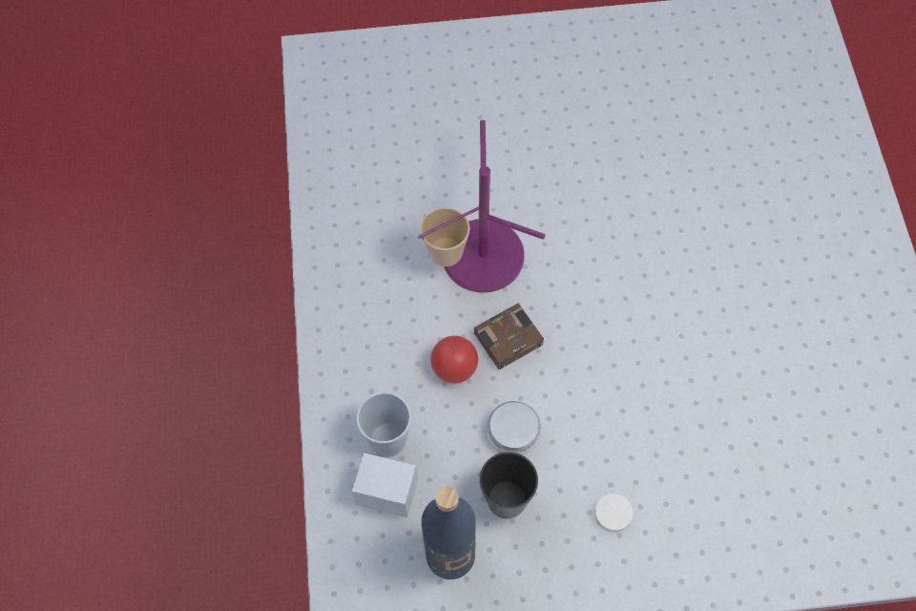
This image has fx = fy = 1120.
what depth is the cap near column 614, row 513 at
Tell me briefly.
The cap near column 614, row 513 lies at roughly 1.74 m from the camera.

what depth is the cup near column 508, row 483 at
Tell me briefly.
The cup near column 508, row 483 lies at roughly 1.78 m from the camera.

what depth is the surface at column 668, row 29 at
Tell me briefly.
The surface at column 668, row 29 lies at roughly 2.19 m from the camera.

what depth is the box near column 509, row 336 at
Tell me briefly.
The box near column 509, row 336 lies at roughly 1.87 m from the camera.

